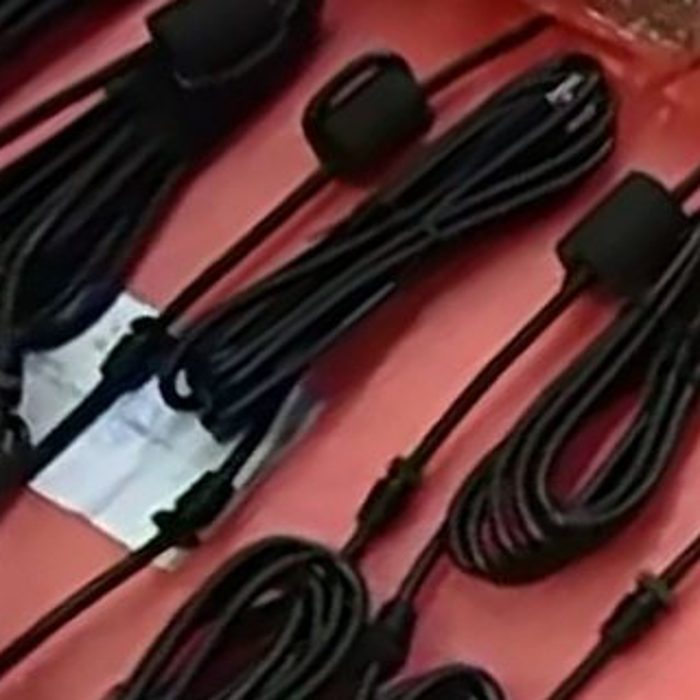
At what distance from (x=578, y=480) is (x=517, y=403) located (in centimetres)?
2.8

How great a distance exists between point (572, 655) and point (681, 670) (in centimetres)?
2.5

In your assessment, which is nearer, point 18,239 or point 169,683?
point 169,683

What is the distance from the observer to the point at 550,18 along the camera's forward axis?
1.637 feet

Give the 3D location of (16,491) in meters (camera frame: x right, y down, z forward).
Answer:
(-0.079, 0.034, 0.421)

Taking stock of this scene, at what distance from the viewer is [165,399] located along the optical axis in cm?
42.8

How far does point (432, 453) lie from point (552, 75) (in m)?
0.12

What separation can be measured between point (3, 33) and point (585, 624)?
235 mm

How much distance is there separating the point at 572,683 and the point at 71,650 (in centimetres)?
11.3

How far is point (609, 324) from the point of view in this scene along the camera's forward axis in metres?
0.44

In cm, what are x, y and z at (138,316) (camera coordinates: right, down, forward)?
(-5.4, -0.8, 45.5)

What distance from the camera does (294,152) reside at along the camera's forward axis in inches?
19.45

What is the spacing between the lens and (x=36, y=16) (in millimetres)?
504

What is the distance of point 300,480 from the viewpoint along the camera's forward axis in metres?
0.42

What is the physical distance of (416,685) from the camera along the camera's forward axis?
365 millimetres

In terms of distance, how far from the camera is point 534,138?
1.527 feet

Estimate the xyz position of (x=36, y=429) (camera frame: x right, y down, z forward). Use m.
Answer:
(-0.076, 0.020, 0.428)

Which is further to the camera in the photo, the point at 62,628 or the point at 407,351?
the point at 407,351

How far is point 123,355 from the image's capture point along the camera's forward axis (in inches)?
17.18

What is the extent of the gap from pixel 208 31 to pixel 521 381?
129mm
